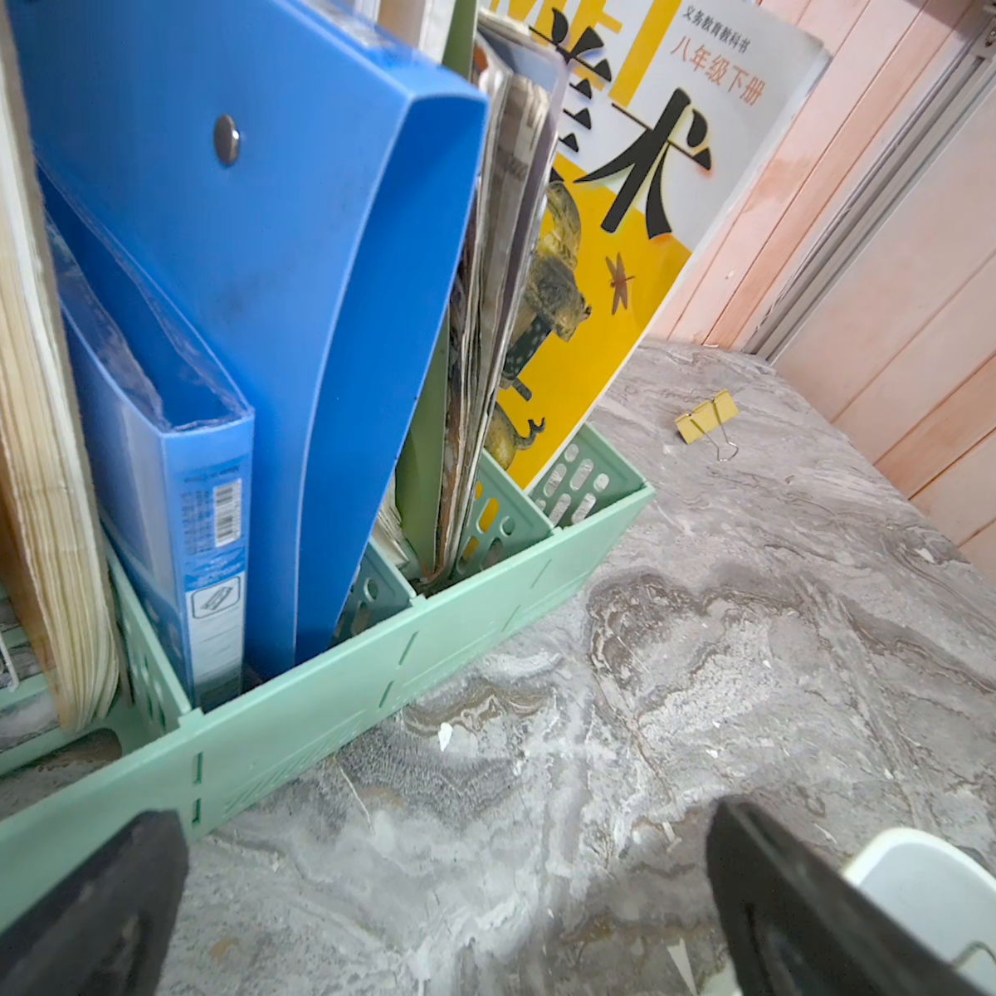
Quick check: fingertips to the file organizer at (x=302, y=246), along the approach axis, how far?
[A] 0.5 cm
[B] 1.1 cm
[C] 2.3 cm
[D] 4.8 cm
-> D
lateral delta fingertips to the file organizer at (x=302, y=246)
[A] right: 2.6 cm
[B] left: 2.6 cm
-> B
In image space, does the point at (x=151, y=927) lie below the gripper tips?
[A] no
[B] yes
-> B
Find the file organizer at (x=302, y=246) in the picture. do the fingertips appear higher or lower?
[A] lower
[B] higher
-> A
